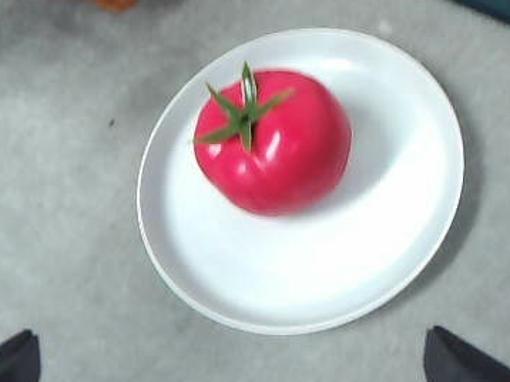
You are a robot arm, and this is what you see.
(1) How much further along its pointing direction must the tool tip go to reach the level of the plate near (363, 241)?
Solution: About 20.8 cm.
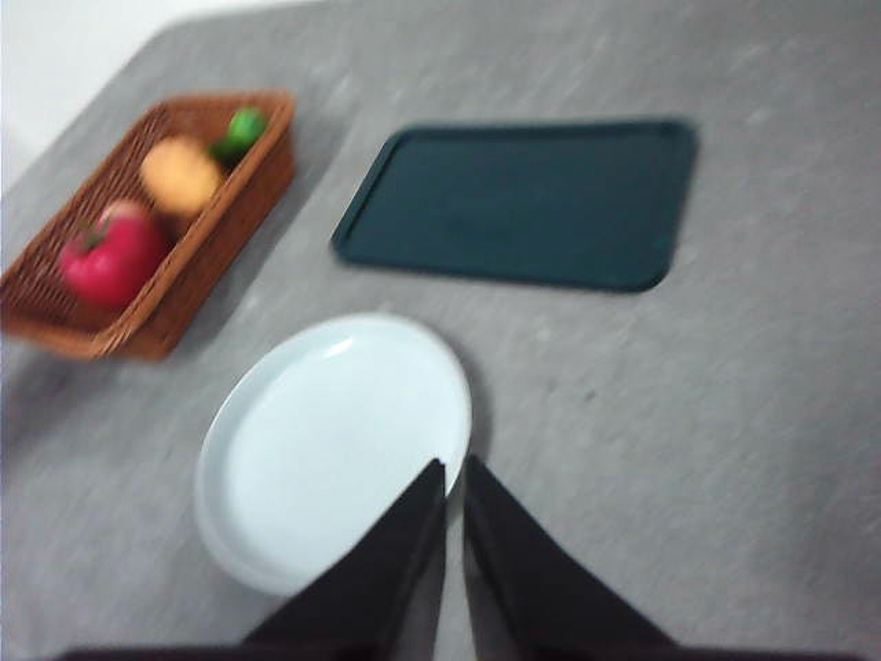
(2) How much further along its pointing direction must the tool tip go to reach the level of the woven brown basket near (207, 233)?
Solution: About 37.7 cm.
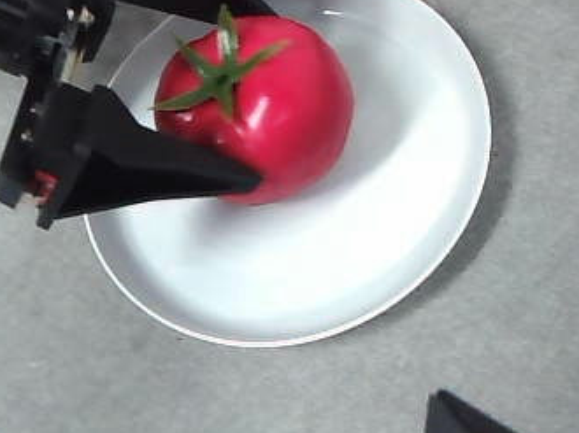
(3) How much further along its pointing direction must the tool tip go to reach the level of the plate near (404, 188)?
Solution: About 21.8 cm.
